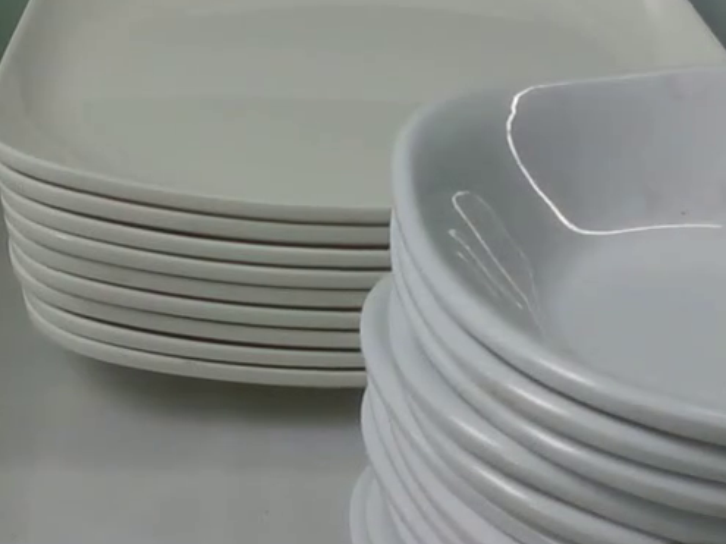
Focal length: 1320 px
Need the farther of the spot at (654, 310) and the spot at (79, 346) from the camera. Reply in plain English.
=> Of the spot at (654, 310) and the spot at (79, 346), the more remote from the camera is the spot at (79, 346).
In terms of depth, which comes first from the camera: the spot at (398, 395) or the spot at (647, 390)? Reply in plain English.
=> Comparing how far the spot at (398, 395) and the spot at (647, 390) are from the camera, the nearer is the spot at (647, 390).
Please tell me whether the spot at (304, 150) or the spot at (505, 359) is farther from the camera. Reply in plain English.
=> Between the spot at (304, 150) and the spot at (505, 359), the object deeper in the scene is the spot at (304, 150).
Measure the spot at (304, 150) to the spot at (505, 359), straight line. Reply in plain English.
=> The distance of the spot at (304, 150) from the spot at (505, 359) is about 215 mm.
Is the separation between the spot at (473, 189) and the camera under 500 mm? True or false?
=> True
